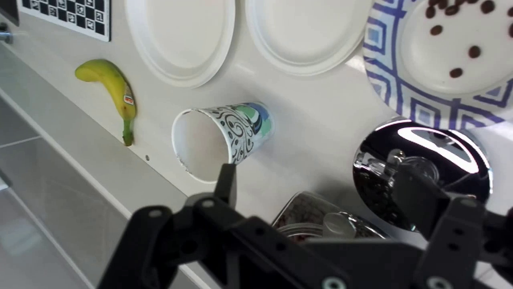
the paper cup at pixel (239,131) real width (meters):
0.072
